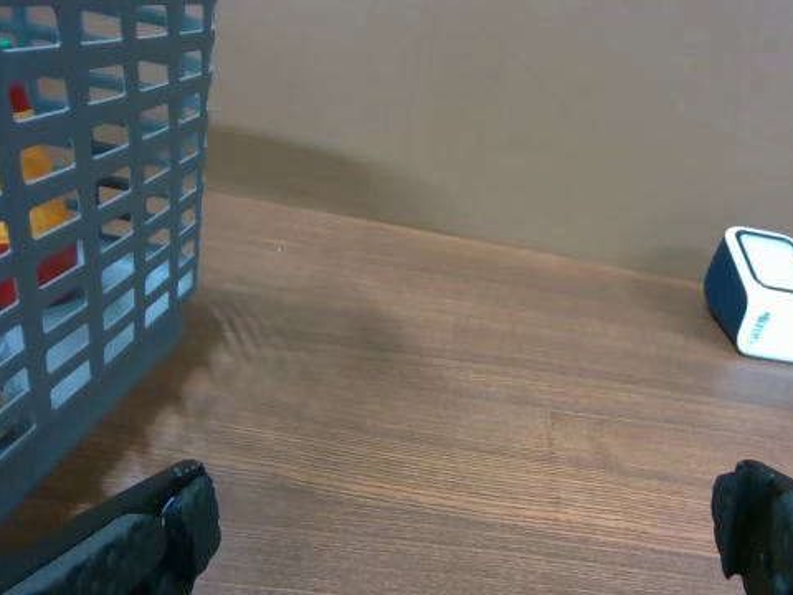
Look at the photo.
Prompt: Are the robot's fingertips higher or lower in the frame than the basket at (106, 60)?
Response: lower

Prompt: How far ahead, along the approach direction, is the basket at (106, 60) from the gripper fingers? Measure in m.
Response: 0.17m

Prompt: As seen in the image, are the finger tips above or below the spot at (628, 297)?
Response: below

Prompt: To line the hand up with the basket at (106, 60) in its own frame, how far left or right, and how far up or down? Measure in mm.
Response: left 149mm, up 64mm

